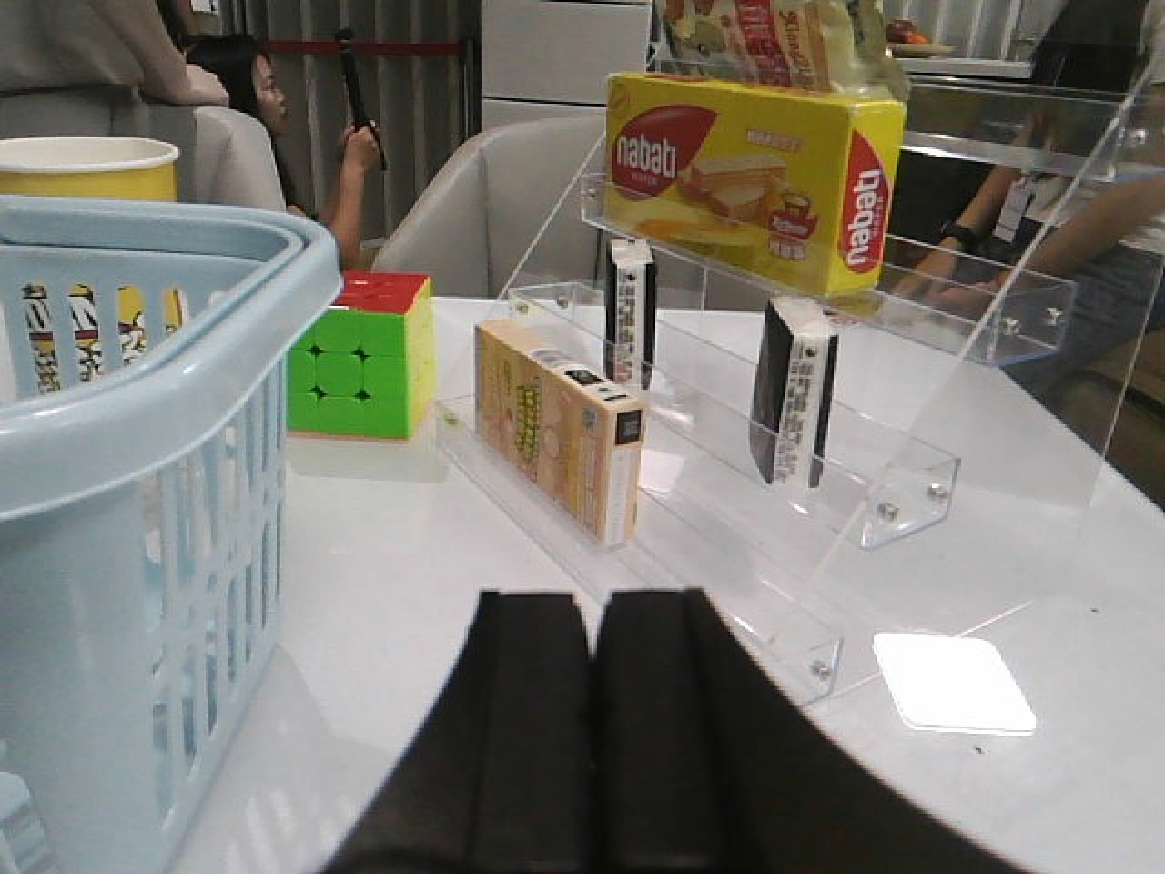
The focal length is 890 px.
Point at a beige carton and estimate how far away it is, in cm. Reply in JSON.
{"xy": [556, 426], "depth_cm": 50.1}
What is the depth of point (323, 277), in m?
0.320
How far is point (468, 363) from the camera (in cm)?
74.1
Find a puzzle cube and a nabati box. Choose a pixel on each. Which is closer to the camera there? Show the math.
Puzzle cube: pixel (361, 357), depth ≈ 57.7 cm
Nabati box: pixel (756, 157), depth ≈ 45.6 cm
Compare the depths: 45.6 < 57.7
Answer: nabati box
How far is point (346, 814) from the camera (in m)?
0.328
